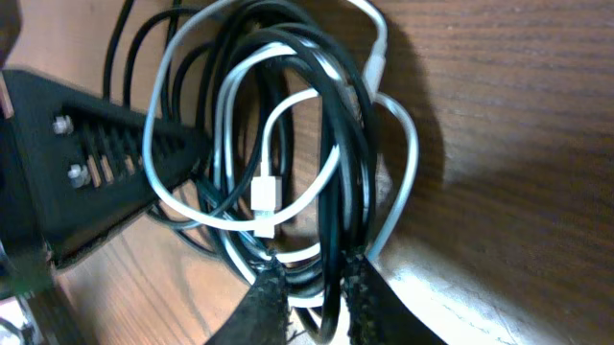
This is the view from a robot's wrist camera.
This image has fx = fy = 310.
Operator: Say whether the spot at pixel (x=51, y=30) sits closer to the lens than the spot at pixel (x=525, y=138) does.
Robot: No
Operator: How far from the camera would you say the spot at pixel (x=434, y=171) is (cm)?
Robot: 10.4 centimetres
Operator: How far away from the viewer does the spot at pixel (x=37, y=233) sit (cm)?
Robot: 9.0 centimetres
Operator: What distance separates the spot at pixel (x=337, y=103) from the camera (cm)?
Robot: 9.2 centimetres
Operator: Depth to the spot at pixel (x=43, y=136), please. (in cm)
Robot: 10.1 centimetres
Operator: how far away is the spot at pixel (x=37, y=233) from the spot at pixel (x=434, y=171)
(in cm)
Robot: 12.4 centimetres
